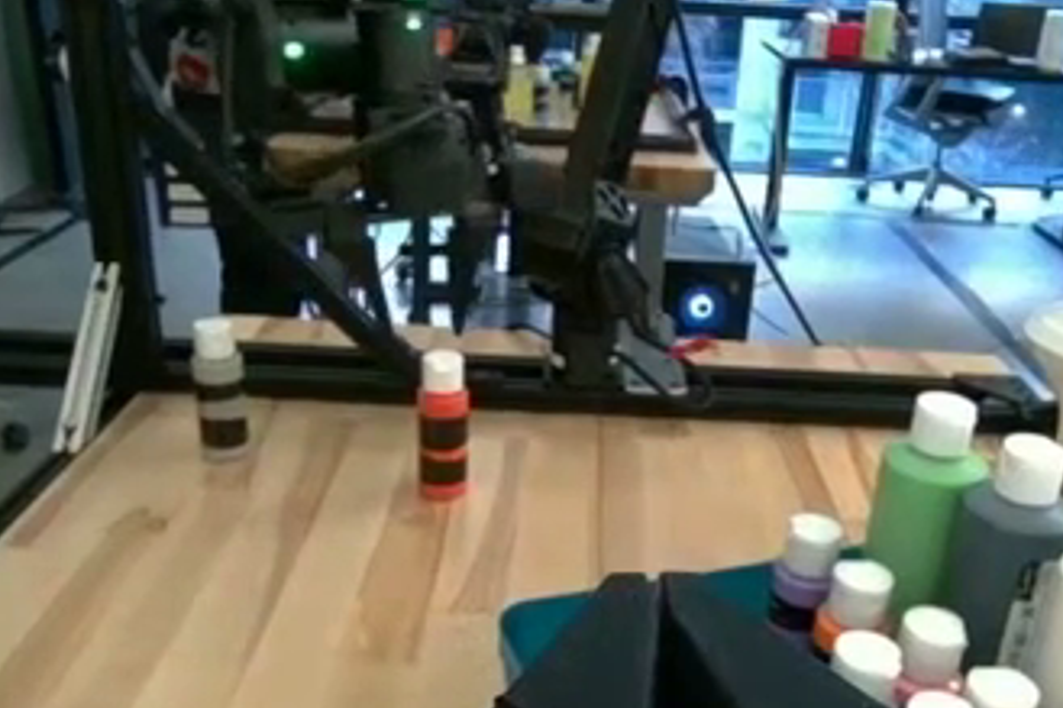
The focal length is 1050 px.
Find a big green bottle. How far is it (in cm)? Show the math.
Location: (928, 470)
Edge pixels: (877, 488), (955, 519)
Apparent size = √((955 - 877)² + (519 - 488)²) = 84 px
Actual size ≈ 3.8 cm
Depth = focal length × actual size / apparent size = 1050 × 3.8 / 84 = 47.5 cm
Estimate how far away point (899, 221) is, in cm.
446.2
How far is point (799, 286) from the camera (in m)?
3.582
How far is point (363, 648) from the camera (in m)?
0.565
